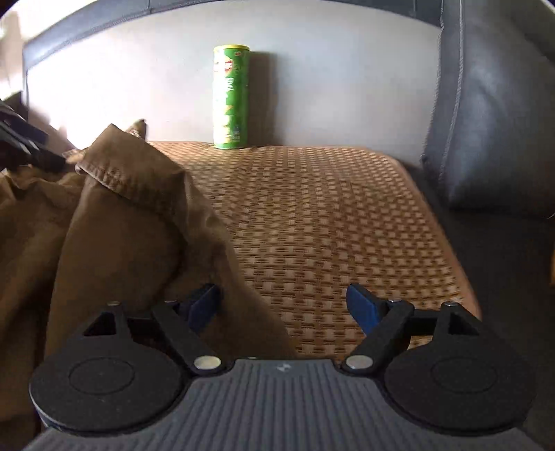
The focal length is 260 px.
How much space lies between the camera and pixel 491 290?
231 millimetres

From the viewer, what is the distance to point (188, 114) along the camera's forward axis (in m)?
0.517

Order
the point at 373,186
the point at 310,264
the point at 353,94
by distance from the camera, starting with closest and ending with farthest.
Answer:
the point at 310,264
the point at 373,186
the point at 353,94

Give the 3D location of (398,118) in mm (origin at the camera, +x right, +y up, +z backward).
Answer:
(247, 226, -492)

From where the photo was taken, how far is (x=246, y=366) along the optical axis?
0.055 metres

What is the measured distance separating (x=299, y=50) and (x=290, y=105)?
0.122m

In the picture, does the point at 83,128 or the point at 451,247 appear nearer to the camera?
the point at 451,247

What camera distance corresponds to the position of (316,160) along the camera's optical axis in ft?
1.438

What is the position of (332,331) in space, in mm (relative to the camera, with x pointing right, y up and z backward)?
(38, -86, -191)

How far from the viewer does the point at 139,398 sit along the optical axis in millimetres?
38

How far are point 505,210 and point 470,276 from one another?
8.40 inches

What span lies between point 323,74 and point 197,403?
21.56 inches

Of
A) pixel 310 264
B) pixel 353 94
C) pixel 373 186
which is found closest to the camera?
pixel 310 264

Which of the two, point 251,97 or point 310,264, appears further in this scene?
point 251,97

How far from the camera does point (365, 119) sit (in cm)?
50.3

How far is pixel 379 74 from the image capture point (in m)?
0.447

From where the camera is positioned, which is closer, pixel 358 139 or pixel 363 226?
pixel 363 226

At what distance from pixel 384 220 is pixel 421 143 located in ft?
1.076

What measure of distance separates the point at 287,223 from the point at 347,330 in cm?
14.0

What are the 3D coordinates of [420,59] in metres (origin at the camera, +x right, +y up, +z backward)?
(0.289, 0.348, -0.414)

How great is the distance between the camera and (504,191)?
1.065ft

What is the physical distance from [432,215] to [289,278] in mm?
235

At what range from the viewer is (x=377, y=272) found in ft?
0.804
